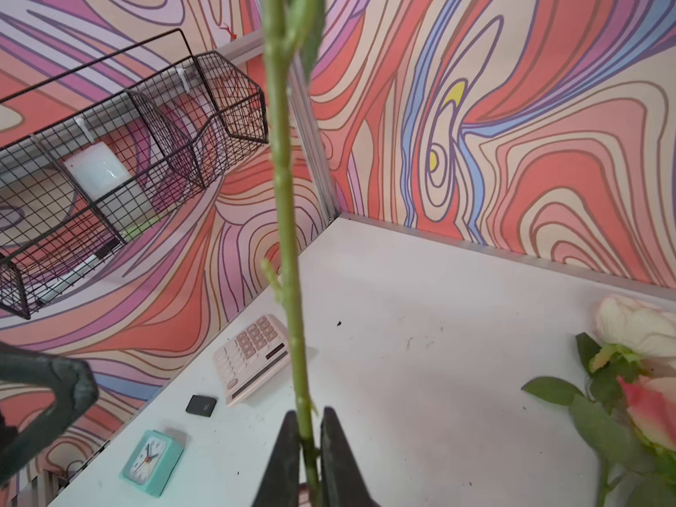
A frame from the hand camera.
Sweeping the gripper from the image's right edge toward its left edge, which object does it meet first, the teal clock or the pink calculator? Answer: The pink calculator
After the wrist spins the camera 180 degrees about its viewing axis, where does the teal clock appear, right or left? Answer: Right
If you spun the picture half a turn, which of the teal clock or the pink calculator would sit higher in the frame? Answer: The teal clock
